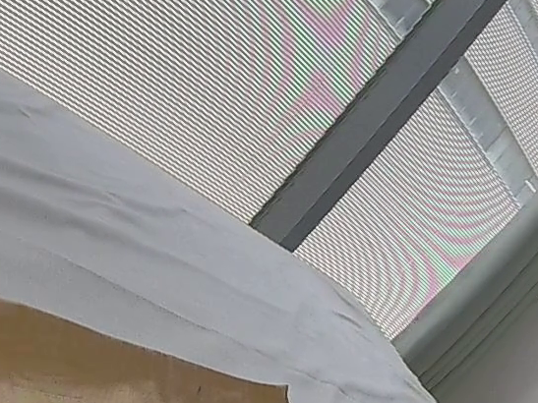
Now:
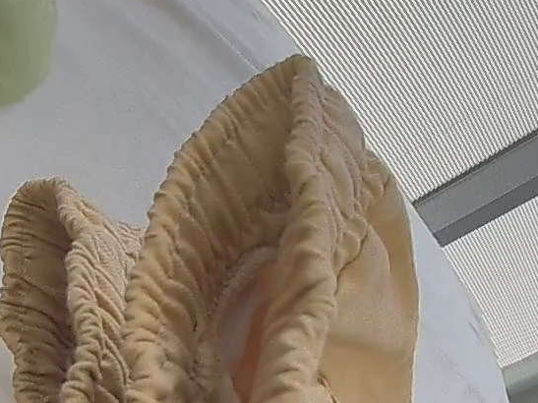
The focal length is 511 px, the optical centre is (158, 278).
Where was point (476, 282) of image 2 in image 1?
[347, 264]
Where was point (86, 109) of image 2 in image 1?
out of view
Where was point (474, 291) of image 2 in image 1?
[345, 277]
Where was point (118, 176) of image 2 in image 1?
out of view
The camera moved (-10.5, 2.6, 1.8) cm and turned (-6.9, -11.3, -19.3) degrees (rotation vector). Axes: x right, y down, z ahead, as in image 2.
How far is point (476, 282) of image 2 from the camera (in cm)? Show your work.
Same point in image 1: (347, 264)
Lens distortion: too large to triangulate
Estimated depth ≈ 144.0 cm
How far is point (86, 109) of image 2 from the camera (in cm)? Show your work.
Same point in image 1: out of view, so can't triangulate
Estimated depth ≈ 25.1 cm
